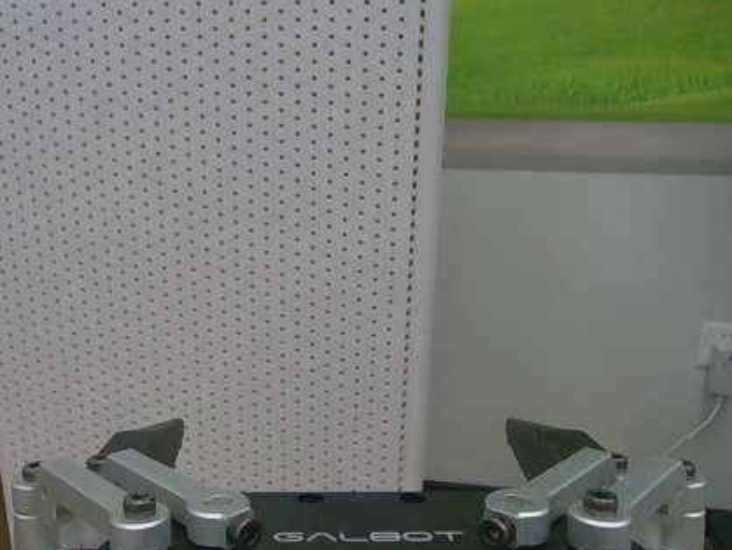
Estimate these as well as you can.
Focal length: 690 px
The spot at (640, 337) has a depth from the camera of 126.8 centimeters.
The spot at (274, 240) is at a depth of 73.8 centimeters.
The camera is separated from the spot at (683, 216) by 120.0 centimeters.
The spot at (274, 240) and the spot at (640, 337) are 80.3 centimeters apart.
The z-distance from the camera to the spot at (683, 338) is 126.1 centimeters.
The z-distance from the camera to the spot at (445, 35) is 68.1 centimeters.
